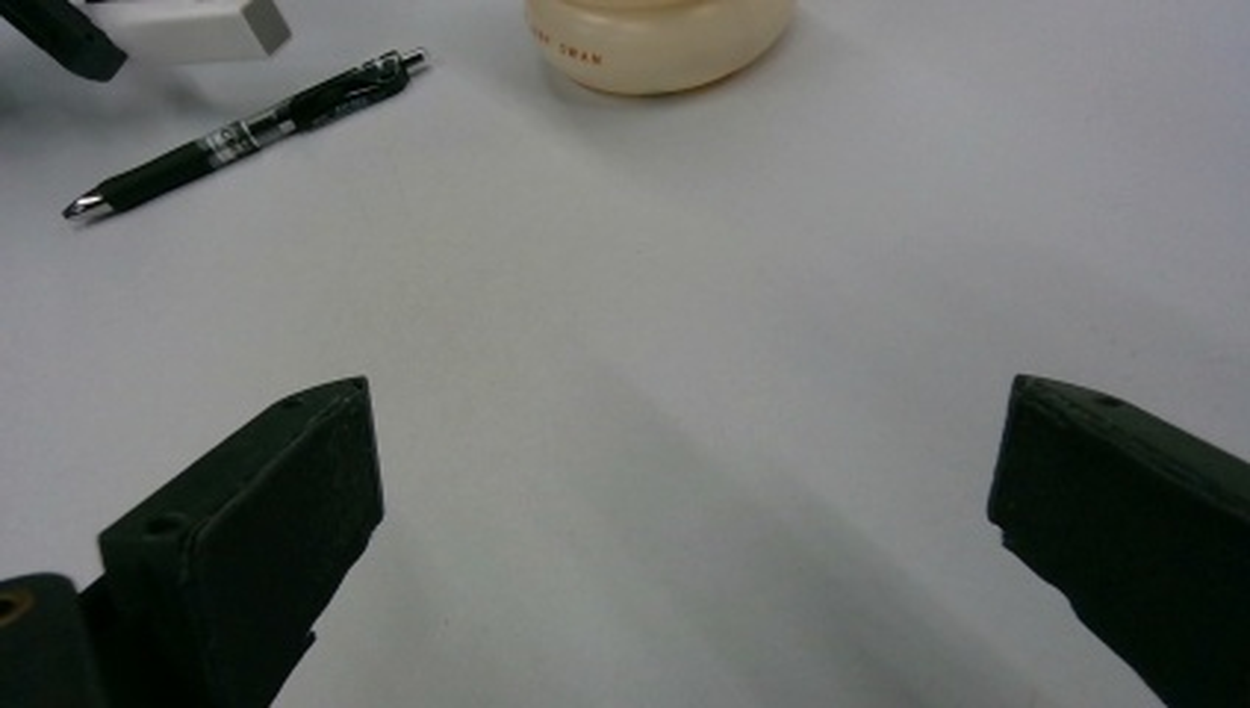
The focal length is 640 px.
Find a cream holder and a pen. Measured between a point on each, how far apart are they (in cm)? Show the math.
Cream holder: at (626, 45), depth ≈ 21.1 cm
Pen: at (367, 84), depth ≈ 25.5 cm
Gap across the image ≈ 10.4 cm
Depth gap = 25.5 − 21.1 = 4.4 cm
Distance = √(gap across the image² + depth gap²) = √(10.4² + 4.4²) = 11.3 cm
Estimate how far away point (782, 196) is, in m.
0.196
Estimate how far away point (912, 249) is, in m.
0.178
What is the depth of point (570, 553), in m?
0.143
